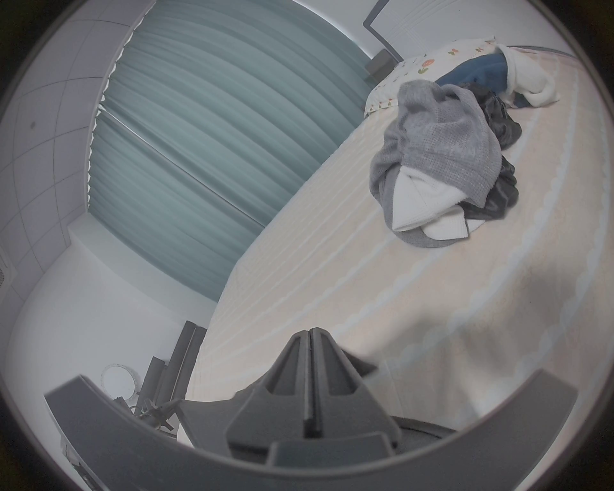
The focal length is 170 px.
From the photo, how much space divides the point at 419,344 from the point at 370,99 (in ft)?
3.64

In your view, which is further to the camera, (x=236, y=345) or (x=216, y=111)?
(x=216, y=111)

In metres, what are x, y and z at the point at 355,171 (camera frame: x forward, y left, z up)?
(0.488, -0.156, 0.235)

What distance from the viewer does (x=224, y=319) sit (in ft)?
2.44

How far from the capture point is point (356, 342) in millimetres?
190

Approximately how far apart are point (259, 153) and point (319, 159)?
0.47 m

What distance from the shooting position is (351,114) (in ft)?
3.36

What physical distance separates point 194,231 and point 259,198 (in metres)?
0.86

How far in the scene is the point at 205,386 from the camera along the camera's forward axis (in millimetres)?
478

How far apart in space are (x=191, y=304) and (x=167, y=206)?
4.624 feet

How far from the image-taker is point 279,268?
21.37 inches

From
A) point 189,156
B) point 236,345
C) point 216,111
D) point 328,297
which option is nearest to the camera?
point 328,297

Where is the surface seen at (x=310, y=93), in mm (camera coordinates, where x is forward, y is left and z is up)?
(941, -27, 1108)

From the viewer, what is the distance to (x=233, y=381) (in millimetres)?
351

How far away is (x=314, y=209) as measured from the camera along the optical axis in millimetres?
597

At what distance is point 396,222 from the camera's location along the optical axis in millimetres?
186

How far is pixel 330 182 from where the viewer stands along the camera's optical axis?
63.6cm

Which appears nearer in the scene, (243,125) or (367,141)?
(367,141)

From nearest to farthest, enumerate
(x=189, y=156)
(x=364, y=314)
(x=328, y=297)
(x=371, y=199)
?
(x=364, y=314) → (x=328, y=297) → (x=371, y=199) → (x=189, y=156)

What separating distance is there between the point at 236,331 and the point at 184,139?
59.90 inches

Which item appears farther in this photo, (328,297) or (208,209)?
(208,209)

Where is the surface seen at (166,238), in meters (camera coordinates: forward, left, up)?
(1.604, 1.656, 0.091)

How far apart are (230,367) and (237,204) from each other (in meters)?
1.31
